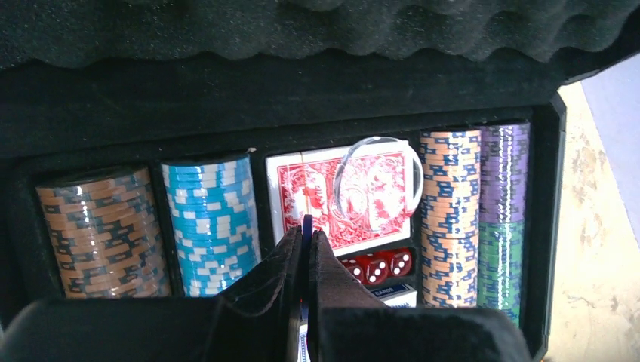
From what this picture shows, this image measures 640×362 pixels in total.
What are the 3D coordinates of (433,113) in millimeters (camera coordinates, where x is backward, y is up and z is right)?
(-186, 41, 62)

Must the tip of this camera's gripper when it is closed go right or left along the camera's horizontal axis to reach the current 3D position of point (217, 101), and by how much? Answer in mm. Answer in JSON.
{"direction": "left", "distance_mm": 34}

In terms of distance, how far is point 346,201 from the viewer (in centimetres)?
18.7

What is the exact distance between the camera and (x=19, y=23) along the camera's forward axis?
0.278 ft

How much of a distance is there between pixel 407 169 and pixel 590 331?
37.3 centimetres

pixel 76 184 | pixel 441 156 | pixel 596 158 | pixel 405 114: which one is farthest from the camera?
pixel 596 158

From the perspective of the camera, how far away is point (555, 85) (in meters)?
0.200

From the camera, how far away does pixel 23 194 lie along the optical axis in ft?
0.400

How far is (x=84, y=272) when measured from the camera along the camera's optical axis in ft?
0.419

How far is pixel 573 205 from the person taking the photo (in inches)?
12.98

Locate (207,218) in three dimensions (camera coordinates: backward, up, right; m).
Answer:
(-0.141, -0.015, -0.051)

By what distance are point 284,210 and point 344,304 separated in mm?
109

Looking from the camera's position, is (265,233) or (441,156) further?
(441,156)

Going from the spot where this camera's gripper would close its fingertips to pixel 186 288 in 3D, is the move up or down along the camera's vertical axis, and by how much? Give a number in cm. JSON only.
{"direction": "down", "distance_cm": 2.5}

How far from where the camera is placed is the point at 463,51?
148mm

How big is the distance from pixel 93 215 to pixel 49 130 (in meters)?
0.034

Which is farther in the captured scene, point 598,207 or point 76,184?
point 598,207

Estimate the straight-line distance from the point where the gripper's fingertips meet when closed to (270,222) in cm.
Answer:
3.5

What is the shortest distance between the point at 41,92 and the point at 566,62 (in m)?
0.262

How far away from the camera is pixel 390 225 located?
0.664 feet

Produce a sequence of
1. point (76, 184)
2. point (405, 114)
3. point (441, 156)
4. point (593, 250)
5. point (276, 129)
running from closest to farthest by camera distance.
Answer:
point (76, 184) < point (276, 129) < point (405, 114) < point (441, 156) < point (593, 250)

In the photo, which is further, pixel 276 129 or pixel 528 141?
pixel 528 141

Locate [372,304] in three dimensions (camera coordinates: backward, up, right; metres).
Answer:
(-0.071, -0.027, 0.010)

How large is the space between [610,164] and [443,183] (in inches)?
10.55

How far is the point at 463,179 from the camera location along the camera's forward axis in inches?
7.82

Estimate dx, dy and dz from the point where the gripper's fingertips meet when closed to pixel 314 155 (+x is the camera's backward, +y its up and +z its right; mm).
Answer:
(-30, 40, 2)

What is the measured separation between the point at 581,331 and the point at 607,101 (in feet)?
0.863
